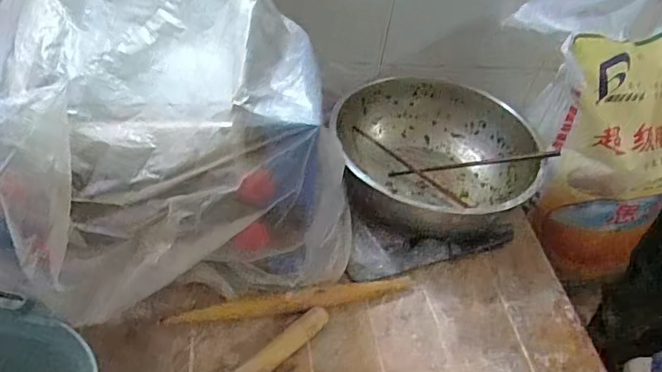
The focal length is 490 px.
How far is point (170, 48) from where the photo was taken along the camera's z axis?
498mm

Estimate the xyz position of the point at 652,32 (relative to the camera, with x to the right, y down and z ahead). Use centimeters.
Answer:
(54.8, -26.3, 84.3)

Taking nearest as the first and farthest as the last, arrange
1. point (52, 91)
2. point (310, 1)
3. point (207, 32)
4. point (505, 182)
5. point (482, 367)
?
point (52, 91) → point (207, 32) → point (482, 367) → point (505, 182) → point (310, 1)

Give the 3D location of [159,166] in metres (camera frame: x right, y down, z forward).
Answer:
(-0.156, -0.018, 0.449)

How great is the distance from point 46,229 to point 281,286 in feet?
0.869

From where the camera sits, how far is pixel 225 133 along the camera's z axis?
0.444m

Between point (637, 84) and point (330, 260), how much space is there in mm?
586

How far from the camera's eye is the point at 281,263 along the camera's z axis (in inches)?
23.43

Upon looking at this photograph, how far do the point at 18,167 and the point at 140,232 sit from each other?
4.48 inches

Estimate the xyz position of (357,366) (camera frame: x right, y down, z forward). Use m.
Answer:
(0.030, 0.204, 0.558)

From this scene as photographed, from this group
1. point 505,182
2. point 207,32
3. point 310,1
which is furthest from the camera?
point 310,1

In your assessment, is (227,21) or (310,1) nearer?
(227,21)

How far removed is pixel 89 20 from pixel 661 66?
843 millimetres

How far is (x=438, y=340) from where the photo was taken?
591 millimetres

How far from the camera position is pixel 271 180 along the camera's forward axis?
1.499ft

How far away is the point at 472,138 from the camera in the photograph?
82.0cm

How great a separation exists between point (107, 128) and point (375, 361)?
37.8cm

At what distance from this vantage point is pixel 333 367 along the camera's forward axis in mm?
553

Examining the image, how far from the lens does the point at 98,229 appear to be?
1.515 ft

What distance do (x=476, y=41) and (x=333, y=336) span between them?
671mm

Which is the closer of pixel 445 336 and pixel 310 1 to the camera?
pixel 445 336

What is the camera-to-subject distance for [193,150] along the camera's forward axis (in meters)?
0.451

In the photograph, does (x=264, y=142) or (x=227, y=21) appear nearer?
(x=264, y=142)
